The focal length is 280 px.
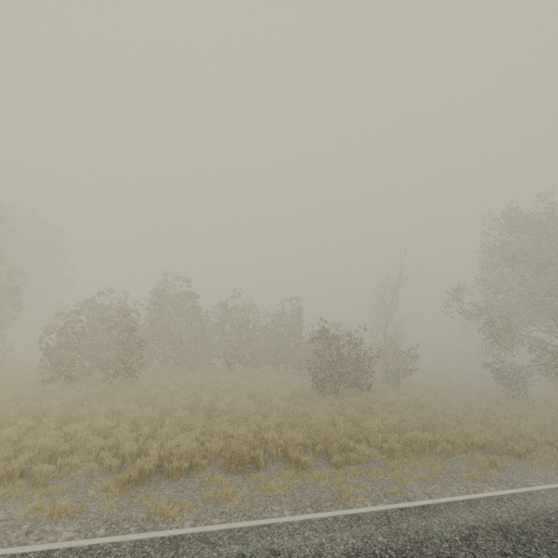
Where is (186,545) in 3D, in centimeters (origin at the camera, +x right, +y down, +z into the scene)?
(-151, 433, 453)

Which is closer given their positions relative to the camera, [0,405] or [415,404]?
[0,405]

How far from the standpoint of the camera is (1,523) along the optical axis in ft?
16.1

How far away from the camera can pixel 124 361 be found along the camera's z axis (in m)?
15.4

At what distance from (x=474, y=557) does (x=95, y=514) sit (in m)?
6.84

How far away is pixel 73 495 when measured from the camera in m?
5.86

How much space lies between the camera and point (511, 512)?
6.21 m

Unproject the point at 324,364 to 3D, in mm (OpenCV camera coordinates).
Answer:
(2876, 5342, 17531)

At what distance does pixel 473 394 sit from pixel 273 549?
24586 mm

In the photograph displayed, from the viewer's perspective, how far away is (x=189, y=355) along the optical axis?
22.4 metres

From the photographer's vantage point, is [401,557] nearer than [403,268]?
Yes

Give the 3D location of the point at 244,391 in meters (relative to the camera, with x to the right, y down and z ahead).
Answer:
(-2.09, 6.87, 16.97)

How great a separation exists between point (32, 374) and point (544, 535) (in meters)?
22.7

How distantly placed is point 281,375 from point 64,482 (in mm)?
18748

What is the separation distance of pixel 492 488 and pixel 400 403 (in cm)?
902

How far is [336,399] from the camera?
54.1ft

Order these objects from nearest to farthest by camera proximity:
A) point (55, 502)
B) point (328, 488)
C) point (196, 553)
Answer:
point (196, 553) < point (55, 502) < point (328, 488)

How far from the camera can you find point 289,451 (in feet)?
28.7

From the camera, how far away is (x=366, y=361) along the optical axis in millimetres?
18609

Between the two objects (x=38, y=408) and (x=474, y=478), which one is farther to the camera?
(x=38, y=408)

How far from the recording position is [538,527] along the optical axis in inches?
225

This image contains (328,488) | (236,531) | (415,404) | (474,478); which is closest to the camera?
(236,531)

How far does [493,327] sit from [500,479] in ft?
55.9
